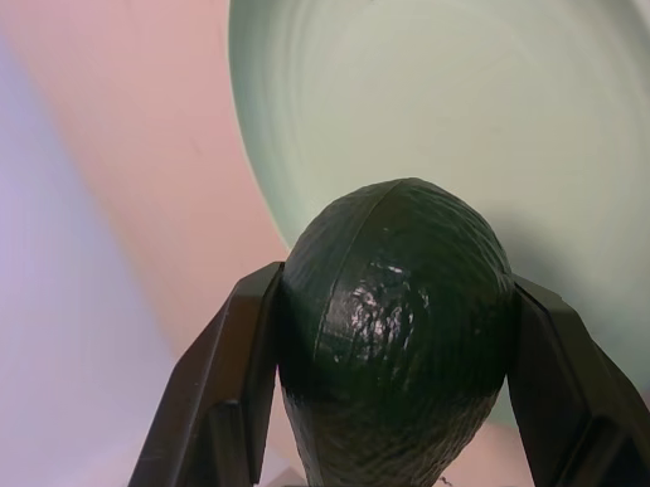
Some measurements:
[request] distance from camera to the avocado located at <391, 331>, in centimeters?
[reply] The depth is 9.4 cm.
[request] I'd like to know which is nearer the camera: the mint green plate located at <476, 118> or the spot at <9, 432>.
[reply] The mint green plate located at <476, 118> sits closer.
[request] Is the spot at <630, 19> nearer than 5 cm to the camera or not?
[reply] no
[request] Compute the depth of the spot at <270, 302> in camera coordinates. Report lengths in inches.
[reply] It's 4.1 in away.
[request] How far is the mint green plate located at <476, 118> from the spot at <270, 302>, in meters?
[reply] 0.094 m or so.
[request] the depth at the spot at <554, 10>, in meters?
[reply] Maybe 0.119 m.
